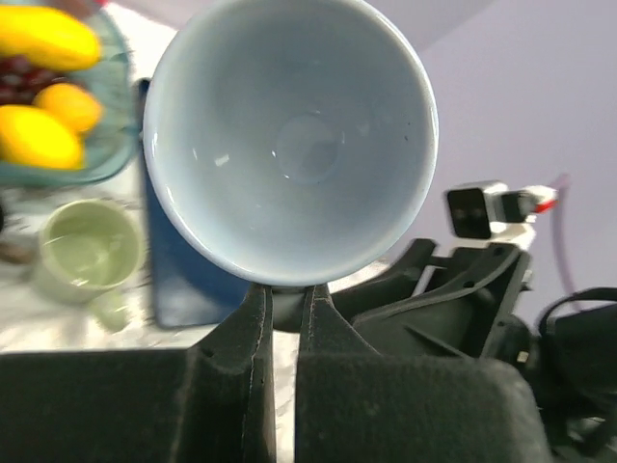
Measured from the camera, pixel (x=488, y=138) sits behind pixel (x=339, y=38) by 67.2 centimeters.
Measured from the camera, pixel (x=69, y=295) sits behind pixel (x=433, y=296) by 14.3 centimeters.
Measured from the camera, pixel (x=160, y=333) sits behind pixel (x=217, y=34) by 34.7 centimeters.
Along the camera's viewing axis, pixel (x=474, y=127) is 79.2 centimeters out.
The segment joining pixel (x=160, y=333) and pixel (x=69, y=295) has a length of 12.2 centimeters.
Measured in 3D, the distance from pixel (x=488, y=138) to pixel (x=339, y=38) is 77.5 centimeters.
